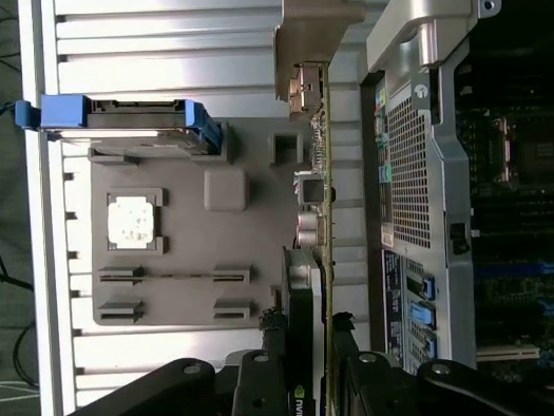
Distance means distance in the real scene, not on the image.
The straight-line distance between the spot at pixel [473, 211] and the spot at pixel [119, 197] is 342 mm.
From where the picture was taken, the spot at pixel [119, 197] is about 402 mm away.
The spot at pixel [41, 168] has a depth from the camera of 420 mm.
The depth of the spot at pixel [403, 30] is 272 mm.
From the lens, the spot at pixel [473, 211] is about 398 mm away.
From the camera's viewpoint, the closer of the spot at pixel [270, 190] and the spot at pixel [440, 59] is the spot at pixel [440, 59].
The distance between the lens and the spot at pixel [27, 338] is 1272 mm.
